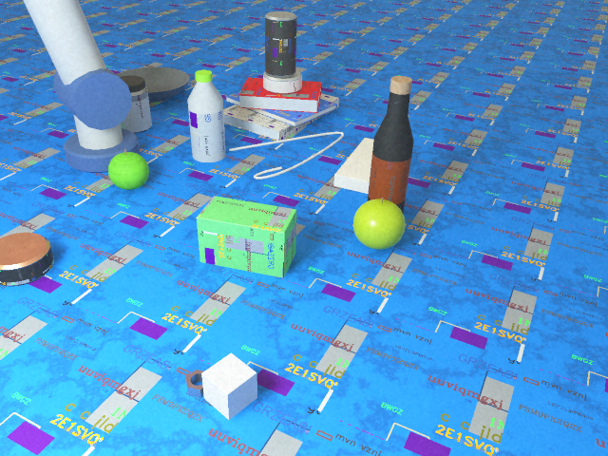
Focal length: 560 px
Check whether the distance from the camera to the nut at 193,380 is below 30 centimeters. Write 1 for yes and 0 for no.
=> 0
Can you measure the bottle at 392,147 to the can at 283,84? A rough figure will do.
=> 45 centimeters
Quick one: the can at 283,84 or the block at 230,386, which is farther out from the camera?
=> the can
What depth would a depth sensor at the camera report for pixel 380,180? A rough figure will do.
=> 86 centimeters
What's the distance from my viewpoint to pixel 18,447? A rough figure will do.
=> 55 centimeters
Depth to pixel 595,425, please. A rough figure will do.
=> 60 centimeters
